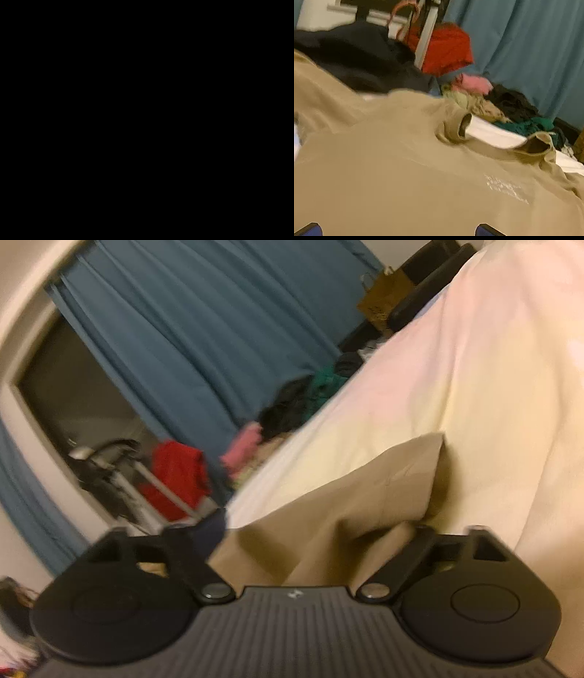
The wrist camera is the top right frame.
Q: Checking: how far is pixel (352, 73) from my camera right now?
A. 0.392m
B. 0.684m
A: A. 0.392m
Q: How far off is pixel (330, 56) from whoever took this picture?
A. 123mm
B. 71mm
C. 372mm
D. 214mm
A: C. 372mm
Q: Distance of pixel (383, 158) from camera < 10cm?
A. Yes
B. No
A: B. No
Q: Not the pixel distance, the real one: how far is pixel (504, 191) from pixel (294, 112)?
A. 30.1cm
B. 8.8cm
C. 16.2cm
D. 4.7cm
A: A. 30.1cm
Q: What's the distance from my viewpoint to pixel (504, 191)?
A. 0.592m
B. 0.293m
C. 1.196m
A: B. 0.293m
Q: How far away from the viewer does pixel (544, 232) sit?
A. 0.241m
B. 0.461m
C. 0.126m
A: A. 0.241m
